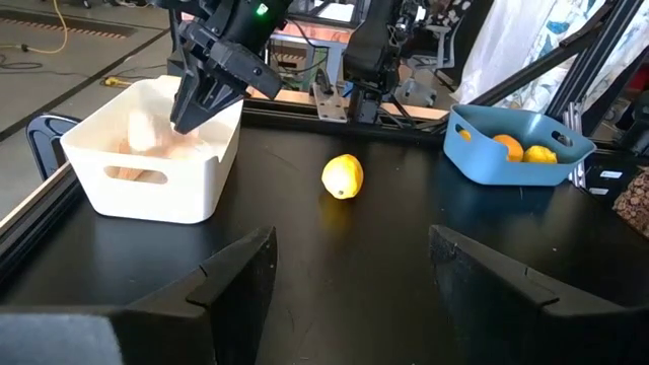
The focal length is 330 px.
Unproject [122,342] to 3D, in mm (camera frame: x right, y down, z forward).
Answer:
(-24, 18, 38)

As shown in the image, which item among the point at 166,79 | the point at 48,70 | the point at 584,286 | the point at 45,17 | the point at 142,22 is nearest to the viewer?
the point at 584,286

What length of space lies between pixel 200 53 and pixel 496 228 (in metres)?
0.398

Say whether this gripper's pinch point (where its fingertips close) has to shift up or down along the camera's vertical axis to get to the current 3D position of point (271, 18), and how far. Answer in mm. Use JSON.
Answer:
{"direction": "up", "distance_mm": 172}

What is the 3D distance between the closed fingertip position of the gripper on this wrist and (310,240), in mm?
249

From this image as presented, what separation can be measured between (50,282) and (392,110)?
567mm

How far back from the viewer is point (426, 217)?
1.374ft

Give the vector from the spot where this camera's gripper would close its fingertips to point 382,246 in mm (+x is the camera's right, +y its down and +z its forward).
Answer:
(52, 49, 254)

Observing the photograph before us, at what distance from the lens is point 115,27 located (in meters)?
3.917

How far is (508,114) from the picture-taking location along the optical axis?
1.912ft

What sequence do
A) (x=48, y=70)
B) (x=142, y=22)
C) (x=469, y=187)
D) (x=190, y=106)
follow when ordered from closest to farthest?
(x=190, y=106) → (x=469, y=187) → (x=48, y=70) → (x=142, y=22)

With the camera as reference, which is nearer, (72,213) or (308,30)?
(72,213)

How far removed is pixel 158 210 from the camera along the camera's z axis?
332mm

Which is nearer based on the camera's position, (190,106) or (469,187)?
(190,106)

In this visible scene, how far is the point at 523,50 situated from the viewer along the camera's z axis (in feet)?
9.546

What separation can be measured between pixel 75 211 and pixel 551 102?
0.749 m

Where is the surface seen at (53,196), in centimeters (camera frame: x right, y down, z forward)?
(-27.7, 1.1, 32.9)

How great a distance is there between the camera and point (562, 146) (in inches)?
21.60

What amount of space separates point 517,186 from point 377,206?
0.261 metres

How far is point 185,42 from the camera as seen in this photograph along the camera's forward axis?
32.3 cm

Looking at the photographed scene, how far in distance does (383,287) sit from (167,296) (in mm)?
282

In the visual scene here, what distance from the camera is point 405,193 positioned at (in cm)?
45.7

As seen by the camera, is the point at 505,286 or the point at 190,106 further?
the point at 190,106

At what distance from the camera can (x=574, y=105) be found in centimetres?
58.2

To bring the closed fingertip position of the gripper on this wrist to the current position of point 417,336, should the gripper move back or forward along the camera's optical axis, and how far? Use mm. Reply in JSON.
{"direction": "forward", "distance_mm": 171}

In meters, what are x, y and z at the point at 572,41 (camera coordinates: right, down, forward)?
(0.403, -0.236, 0.532)

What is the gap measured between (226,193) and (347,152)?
0.209 metres
